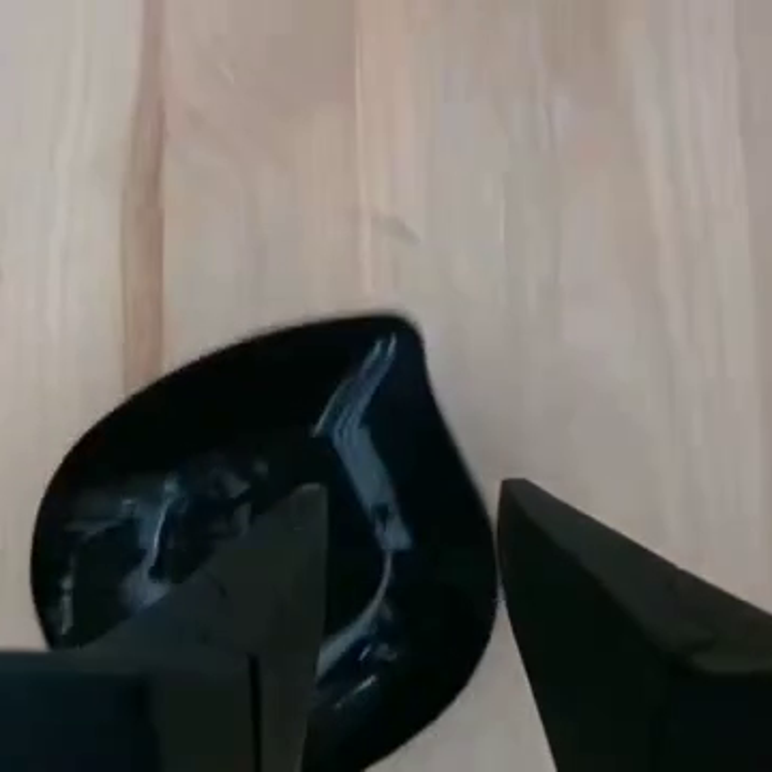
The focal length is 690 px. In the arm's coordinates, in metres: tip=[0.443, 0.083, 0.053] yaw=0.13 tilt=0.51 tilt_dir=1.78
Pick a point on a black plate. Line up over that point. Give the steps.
Black plate: at (301, 408)
Spot straight below the gripper: (399, 505)
Offset right in the picture: about -0.020 m
Offset up in the picture: about 0.020 m
Picture right, in the arm's axes = (cos(yaw), sin(yaw)) = (cos(0.13), sin(0.13)) = (0.992, 0.130)
Picture up, in the arm's axes = (-sin(yaw), cos(yaw)) = (-0.130, 0.992)
Move = offset right * picture right + offset up * picture up = -0.020 * (0.992, 0.130) + 0.020 * (-0.130, 0.992) = (-0.022, 0.017) m
Goal = tip + move = (0.443, 0.083) + (-0.022, 0.017) = (0.421, 0.100) m
Distance to move = sqrt((-0.022)^2 + 0.017^2) = 0.028 m
Lined up already (within 0.02 m)? 0.028 >= 0.02, so no
